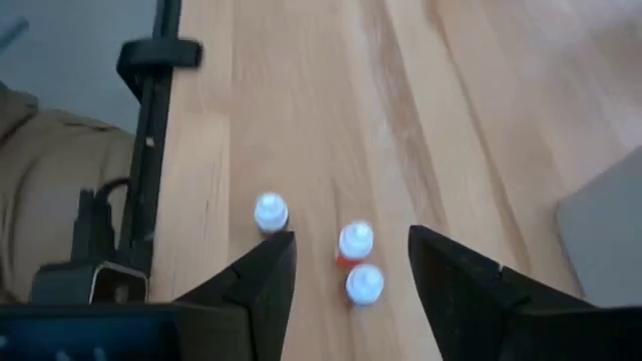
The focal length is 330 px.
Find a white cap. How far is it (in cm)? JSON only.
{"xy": [364, 282], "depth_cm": 15.8}
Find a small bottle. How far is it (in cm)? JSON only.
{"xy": [357, 235], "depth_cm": 16.0}
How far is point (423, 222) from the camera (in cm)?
21.0
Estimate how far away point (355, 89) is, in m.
0.252
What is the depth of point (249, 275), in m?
0.070
